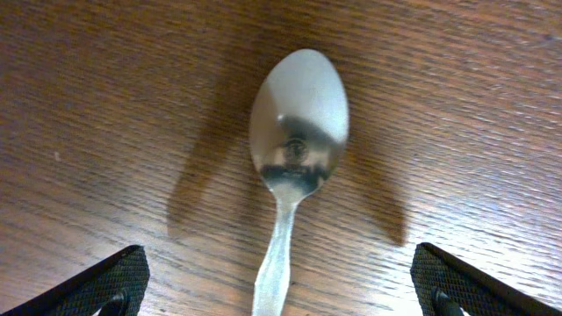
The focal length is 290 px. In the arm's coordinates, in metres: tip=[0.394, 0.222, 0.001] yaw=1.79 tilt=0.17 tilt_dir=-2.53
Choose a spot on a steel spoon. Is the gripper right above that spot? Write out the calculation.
Steel spoon: at (299, 118)
Going straight down, the gripper lands at: (279, 259)
Gap right in the picture ~ 0.006 m
Gap up in the picture ~ 0.048 m
Picture right, in the arm's axes = (cos(yaw), sin(yaw)) = (cos(1.79), sin(1.79)) = (-0.217, 0.976)
Picture up, in the arm's axes = (-sin(yaw), cos(yaw)) = (-0.976, -0.217)
Move = gap right * picture right + gap up * picture up = 0.006 * (-0.217, 0.976) + 0.048 * (-0.976, -0.217) = (-0.048, -0.005) m
New position = tip + move = (0.394, 0.222) + (-0.048, -0.005) = (0.346, 0.217) m
Distance to move = sqrt((-0.048)**2 + (-0.005)**2) = 0.048 m
Lined up (within 0.02 m)? 0.048 >= 0.02, so no
